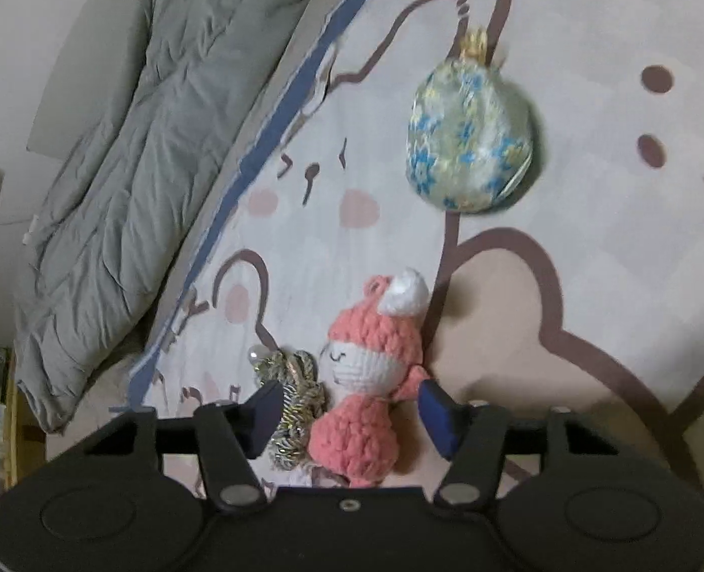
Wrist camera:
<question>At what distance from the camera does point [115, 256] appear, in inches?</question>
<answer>22.1 inches</answer>
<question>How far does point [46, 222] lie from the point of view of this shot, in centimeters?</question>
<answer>67.4 centimeters</answer>
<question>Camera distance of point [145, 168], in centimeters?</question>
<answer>52.6 centimeters</answer>
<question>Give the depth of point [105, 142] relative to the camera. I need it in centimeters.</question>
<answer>66.6 centimeters</answer>
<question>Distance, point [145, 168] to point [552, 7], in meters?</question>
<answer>0.589 meters</answer>
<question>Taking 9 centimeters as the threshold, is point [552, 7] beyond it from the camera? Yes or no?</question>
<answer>yes</answer>
